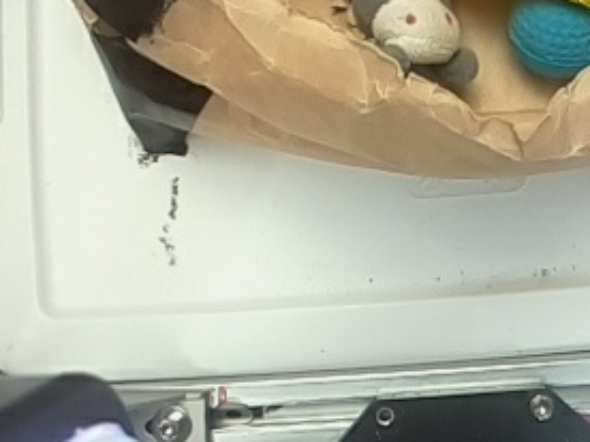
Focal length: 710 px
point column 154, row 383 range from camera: 0.308 metres
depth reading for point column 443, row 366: 0.288 metres
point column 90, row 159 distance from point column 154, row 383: 0.100 metres
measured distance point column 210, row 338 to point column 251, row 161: 0.075 metres
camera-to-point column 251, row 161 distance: 0.300 metres
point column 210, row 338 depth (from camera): 0.301 metres
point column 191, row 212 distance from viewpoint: 0.304 metres
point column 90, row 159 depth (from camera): 0.313 metres
